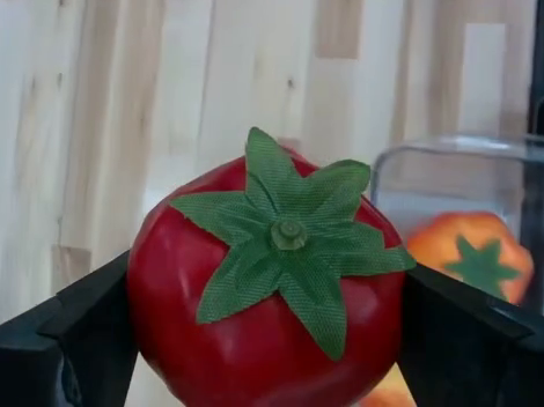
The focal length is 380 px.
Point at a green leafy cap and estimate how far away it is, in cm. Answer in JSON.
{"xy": [300, 244], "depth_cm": 7.0}
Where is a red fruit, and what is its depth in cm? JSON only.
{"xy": [243, 348], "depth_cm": 6.6}
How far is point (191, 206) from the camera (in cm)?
7.4
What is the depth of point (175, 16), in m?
0.340
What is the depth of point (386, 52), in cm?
31.9
